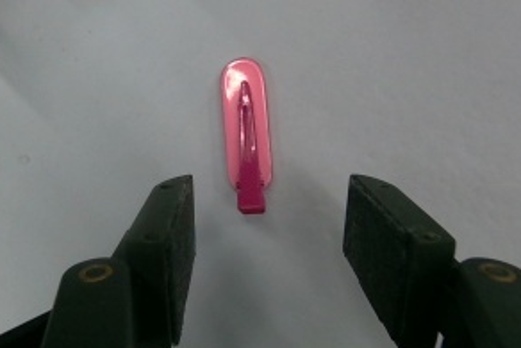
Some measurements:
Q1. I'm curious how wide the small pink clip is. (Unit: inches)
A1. 0.6in

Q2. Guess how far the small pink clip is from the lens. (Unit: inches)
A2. 5.1in

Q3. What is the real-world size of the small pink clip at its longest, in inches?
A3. 2.0in

